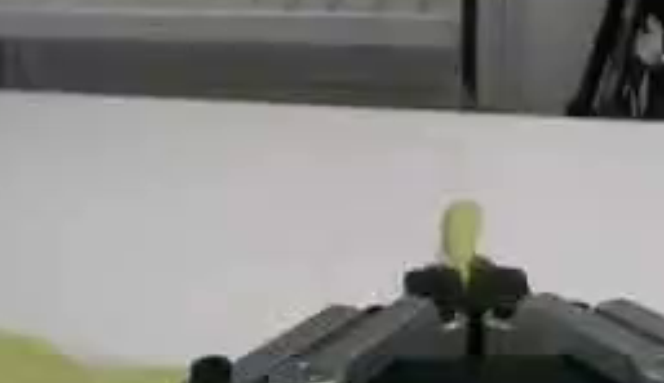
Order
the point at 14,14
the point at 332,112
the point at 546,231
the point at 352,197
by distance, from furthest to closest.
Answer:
the point at 14,14
the point at 332,112
the point at 352,197
the point at 546,231

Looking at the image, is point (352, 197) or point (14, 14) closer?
point (352, 197)

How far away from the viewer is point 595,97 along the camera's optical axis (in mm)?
1341

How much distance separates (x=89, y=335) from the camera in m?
0.380

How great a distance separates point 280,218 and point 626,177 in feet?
0.639

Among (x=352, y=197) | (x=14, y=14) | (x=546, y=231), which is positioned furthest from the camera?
(x=14, y=14)

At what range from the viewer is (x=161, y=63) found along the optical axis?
4.977 feet

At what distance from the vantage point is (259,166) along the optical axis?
0.520 metres

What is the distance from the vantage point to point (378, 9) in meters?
1.087

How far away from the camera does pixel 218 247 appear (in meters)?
0.437

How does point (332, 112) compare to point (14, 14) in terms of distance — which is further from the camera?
point (14, 14)

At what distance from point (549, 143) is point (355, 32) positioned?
0.548 metres

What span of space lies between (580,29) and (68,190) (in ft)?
3.654

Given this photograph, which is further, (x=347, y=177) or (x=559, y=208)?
(x=347, y=177)

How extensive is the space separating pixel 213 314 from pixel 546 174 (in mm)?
206

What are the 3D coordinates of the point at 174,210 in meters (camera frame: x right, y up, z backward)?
(-0.082, -0.009, -0.475)

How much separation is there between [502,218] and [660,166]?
11.3cm

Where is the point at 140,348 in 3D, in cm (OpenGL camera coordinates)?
(-7.6, -6.2, -36.9)

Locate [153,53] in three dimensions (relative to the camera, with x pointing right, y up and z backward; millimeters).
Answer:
(-304, 241, -1515)

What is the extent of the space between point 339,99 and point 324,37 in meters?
0.412

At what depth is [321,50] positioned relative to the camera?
1.441m

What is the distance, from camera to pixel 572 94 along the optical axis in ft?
4.821

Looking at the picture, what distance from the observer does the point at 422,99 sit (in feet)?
4.637
